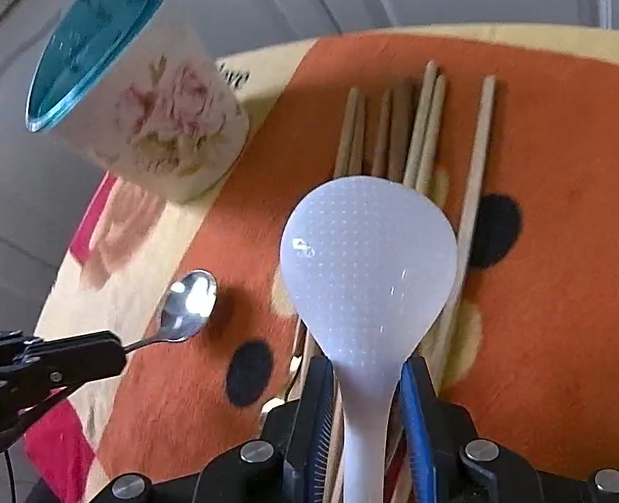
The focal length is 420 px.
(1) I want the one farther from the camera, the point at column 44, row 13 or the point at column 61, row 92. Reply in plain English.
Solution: When the point at column 44, row 13 and the point at column 61, row 92 are compared by camera distance, the farther is the point at column 44, row 13.
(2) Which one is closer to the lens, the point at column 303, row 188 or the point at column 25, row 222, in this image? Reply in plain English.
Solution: From the camera's viewpoint, the closer of the point at column 303, row 188 and the point at column 25, row 222 is the point at column 303, row 188.
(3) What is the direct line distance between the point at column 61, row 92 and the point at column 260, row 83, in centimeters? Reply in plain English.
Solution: Taking depth into account, the point at column 61, row 92 and the point at column 260, row 83 are 15.2 cm apart.
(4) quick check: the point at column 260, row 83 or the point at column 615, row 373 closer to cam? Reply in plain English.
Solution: For the point at column 260, row 83 versus the point at column 615, row 373, closer to the camera is the point at column 615, row 373.
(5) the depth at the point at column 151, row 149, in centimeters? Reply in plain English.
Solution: The camera's distance to the point at column 151, row 149 comes out to 23.2 cm.
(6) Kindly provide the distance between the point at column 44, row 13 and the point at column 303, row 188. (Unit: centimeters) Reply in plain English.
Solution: A string stretched from the point at column 44, row 13 to the point at column 303, row 188 would measure 72.6 cm.
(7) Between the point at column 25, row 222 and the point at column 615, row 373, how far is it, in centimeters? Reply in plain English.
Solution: From the point at column 615, row 373 to the point at column 25, row 222 it is 82.7 cm.
